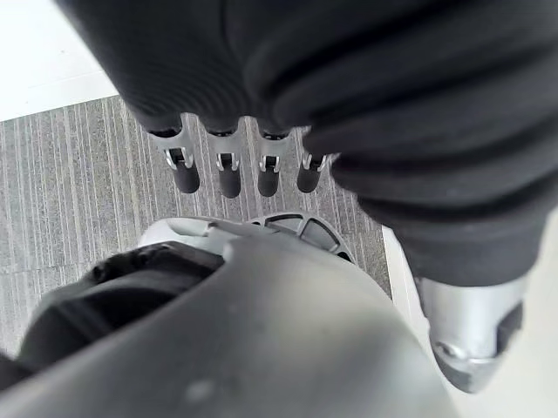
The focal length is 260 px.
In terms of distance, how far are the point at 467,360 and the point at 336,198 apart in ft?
1.566

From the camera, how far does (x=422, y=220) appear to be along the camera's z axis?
0.218ft

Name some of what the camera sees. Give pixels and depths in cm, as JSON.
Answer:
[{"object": "floor", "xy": [70, 192], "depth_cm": 59.3}]

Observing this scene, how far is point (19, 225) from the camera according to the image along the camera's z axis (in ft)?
1.960

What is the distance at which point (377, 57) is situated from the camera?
49mm

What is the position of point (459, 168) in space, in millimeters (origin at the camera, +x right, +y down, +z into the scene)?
(36, -10, 56)

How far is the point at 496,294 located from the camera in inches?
2.94

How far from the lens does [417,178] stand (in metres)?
0.060

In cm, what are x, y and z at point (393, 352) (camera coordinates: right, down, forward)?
(3.8, 4.9, 9.5)

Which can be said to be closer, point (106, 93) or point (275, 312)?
point (275, 312)

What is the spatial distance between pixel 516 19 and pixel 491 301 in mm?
70

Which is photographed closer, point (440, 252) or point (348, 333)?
point (440, 252)

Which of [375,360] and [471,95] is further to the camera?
[375,360]

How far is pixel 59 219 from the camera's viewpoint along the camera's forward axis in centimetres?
59.1

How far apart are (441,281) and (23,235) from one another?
82.7 cm

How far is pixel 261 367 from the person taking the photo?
0.061 metres

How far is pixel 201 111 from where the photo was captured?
9.2cm

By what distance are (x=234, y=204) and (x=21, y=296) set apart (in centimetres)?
52.9
